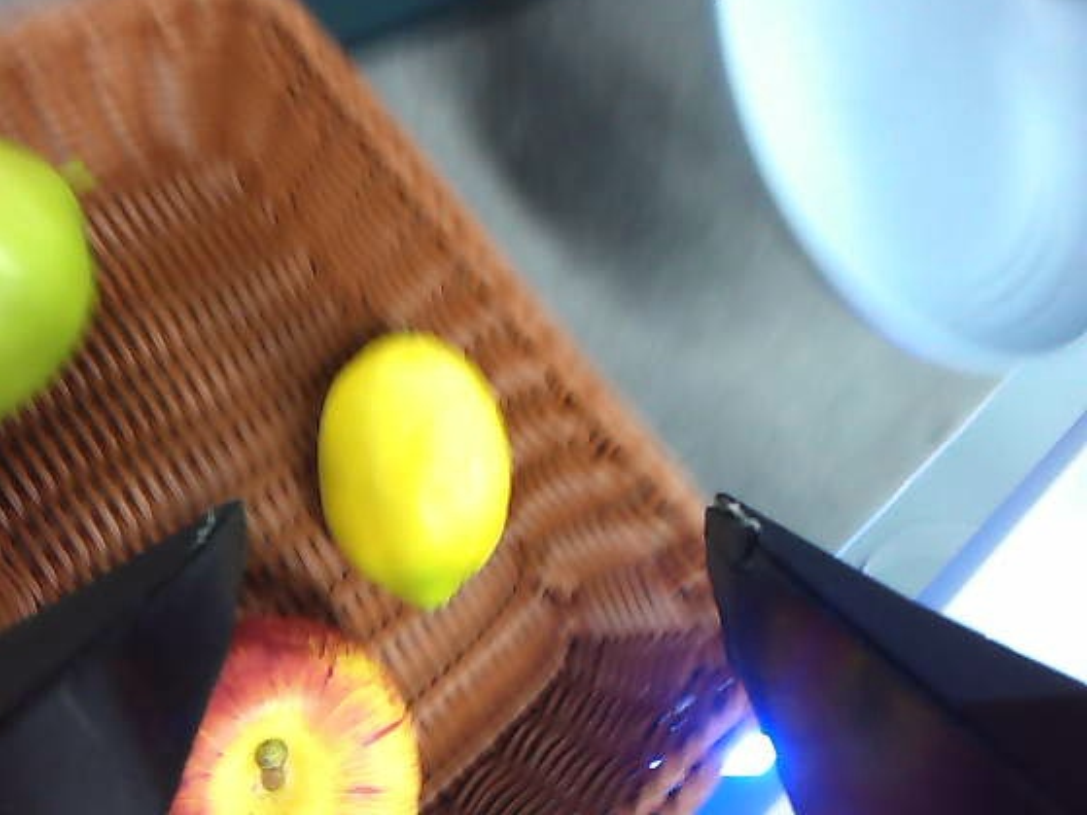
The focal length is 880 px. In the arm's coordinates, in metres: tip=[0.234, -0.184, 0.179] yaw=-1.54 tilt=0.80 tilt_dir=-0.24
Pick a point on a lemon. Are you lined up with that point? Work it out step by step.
Lemon: pixel (417, 461)
Where the gripper would land if lowered straight down: (347, 634)
Error right in the image ≈ 0.010 m
Error up in the image ≈ 0.040 m
Image right, in the arm's axes = (cos(yaw), sin(yaw)) = (cos(-1.54), sin(-1.54)) = (0.031, -1.000)
Image up, in the arm's axes = (-sin(yaw), cos(yaw)) = (1.000, 0.031)
Move = error right × image right + error up × image up = 0.010 × (0.031, -1.000) + 0.040 × (1.000, 0.031) = (0.040, -0.009) m
New position = tip + move = (0.234, -0.184) + (0.040, -0.009) = (0.274, -0.193) m
Length of the move = √(0.040² + (-0.009)²) = 0.041 m
Lined up (within 0.02 m)? 0.041 ≥ 0.02, so no
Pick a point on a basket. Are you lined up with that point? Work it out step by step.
Basket: pixel (271, 269)
Where the gripper would land if lowered straight down: (347, 634)
Error right in the image ≈ -0.033 m
Error up in the image ≈ 0.123 m
Image right, in the arm's axes = (cos(yaw), sin(yaw)) = (cos(-1.54), sin(-1.54)) = (0.031, -1.000)
Image up, in the arm's axes = (-sin(yaw), cos(yaw)) = (1.000, 0.031)
Move = error right × image right + error up × image up = -0.033 × (0.031, -1.000) + 0.123 × (1.000, 0.031) = (0.122, 0.037) m
New position = tip + move = (0.234, -0.184) + (0.122, 0.037) = (0.356, -0.147) m
Length of the move = √(0.122² + 0.037²) = 0.127 m
Lined up (within 0.02 m)? 0.127 ≥ 0.02, so no
